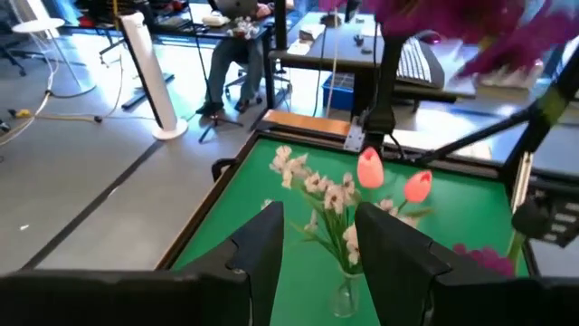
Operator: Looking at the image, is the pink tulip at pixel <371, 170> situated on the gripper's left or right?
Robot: right
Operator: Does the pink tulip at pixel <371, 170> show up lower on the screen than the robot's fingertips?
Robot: no
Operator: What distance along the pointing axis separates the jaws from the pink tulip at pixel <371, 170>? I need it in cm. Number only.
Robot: 24.6
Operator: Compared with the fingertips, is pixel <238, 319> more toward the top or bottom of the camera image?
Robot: bottom
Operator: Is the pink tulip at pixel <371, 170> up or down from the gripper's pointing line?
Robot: down
